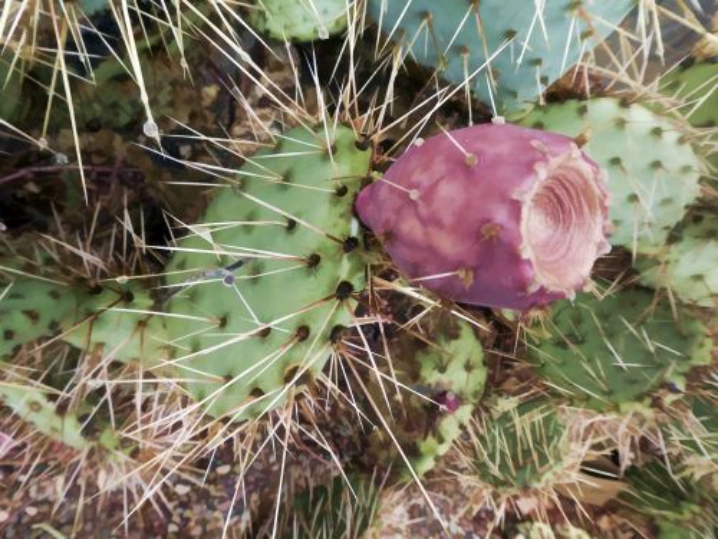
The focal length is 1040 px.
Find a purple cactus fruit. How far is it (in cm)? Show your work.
Location: (491, 216)
Opposite edges: (356, 207), (606, 222)
Apparent size = √((606 − 356)² + (222 − 207)²) = 250 px
Real size ≈ 6.5 cm
Depth = focal length × real size / apparent size = 1040 × 6.5 / 250 = 27.0 cm
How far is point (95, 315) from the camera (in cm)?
36.8
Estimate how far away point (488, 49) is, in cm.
36.2
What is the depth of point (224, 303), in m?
0.345
